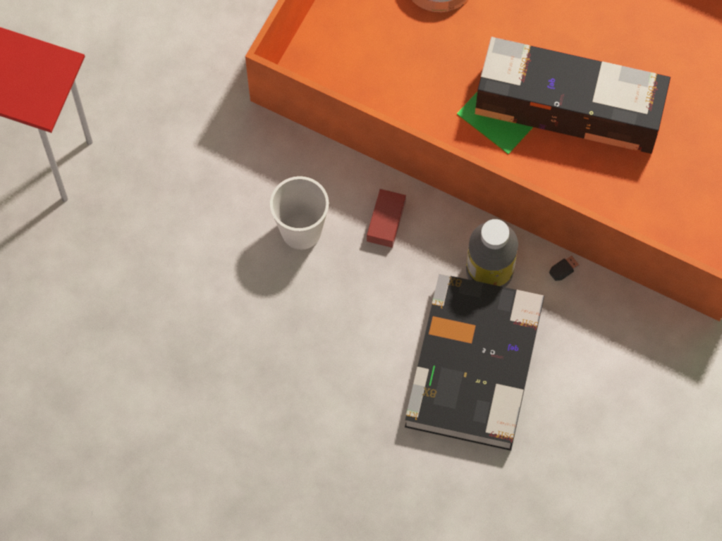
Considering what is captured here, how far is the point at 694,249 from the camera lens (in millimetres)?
2553

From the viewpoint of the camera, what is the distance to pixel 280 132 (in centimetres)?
260.8

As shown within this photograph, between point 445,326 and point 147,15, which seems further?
point 147,15

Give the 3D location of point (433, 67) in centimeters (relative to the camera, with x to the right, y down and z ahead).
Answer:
(8.5, -23.8, 263.4)

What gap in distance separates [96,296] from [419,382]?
1.251ft

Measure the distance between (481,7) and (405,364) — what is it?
17.90 inches

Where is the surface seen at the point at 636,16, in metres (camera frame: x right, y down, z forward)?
(0.326, -0.301, 2.656)

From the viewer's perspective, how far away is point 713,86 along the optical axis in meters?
2.624

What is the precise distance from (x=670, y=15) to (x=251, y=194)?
0.543m

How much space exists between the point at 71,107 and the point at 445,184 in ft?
1.472

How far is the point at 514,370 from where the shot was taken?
2476mm

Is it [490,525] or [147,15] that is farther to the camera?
[147,15]

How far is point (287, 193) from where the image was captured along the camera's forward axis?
2.518 meters

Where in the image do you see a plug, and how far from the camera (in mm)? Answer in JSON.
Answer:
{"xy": [563, 268], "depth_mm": 2538}

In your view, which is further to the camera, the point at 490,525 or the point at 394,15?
the point at 394,15

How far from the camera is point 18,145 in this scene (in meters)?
2.604

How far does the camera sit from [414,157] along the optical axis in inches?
99.68

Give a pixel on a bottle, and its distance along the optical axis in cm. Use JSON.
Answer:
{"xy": [492, 253], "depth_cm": 245.1}

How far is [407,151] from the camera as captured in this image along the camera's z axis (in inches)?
99.43
